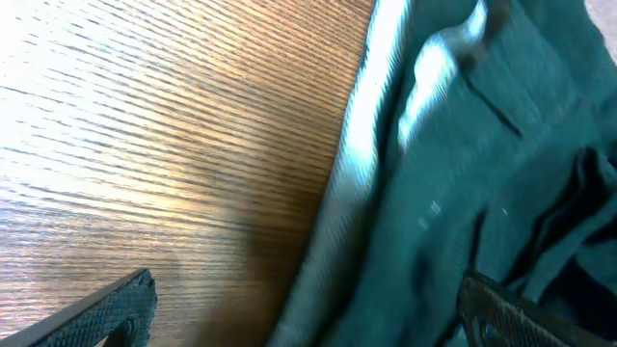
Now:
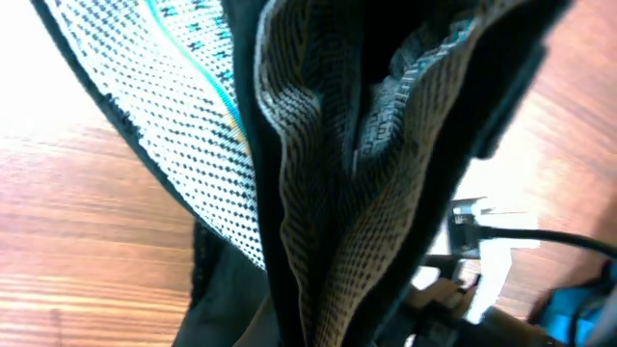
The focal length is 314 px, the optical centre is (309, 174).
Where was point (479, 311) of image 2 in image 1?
out of view
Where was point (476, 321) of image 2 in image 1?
out of view
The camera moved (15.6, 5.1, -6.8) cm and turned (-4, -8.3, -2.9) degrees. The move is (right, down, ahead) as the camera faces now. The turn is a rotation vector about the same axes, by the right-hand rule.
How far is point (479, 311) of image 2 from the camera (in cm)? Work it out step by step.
In image 1: out of view, so can't triangulate
Depth ≈ 20.2 cm
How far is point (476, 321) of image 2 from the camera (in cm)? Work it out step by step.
In image 1: out of view, so can't triangulate
Depth ≈ 19.9 cm
